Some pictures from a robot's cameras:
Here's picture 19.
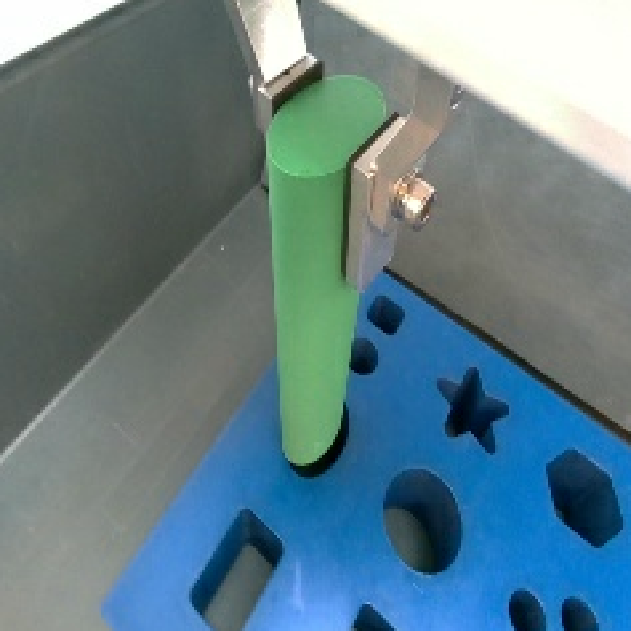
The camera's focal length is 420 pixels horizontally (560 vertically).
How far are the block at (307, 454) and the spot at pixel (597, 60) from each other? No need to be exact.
Around 175 mm
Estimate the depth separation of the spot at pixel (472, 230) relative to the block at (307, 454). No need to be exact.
Around 131 mm
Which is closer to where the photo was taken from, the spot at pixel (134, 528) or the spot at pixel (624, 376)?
The spot at pixel (134, 528)
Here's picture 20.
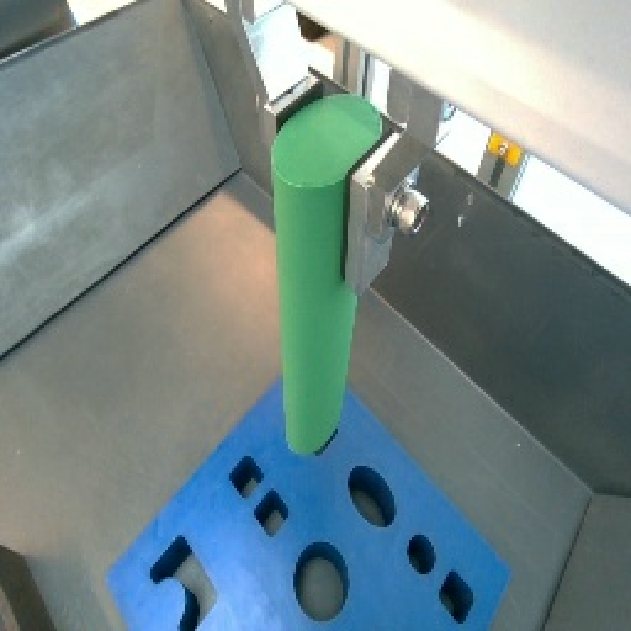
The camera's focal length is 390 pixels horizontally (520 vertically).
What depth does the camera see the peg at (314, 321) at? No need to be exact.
Around 147 mm
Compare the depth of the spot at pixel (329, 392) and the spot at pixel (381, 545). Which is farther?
The spot at pixel (381, 545)
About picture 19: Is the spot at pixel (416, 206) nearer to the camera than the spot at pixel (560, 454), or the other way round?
The spot at pixel (416, 206)
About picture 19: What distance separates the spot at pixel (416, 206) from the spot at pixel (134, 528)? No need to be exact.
Around 234 mm
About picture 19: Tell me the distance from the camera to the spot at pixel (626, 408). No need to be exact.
Around 311 mm
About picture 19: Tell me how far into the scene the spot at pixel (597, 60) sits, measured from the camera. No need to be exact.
Around 65 mm
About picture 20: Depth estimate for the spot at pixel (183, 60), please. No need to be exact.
Around 509 mm
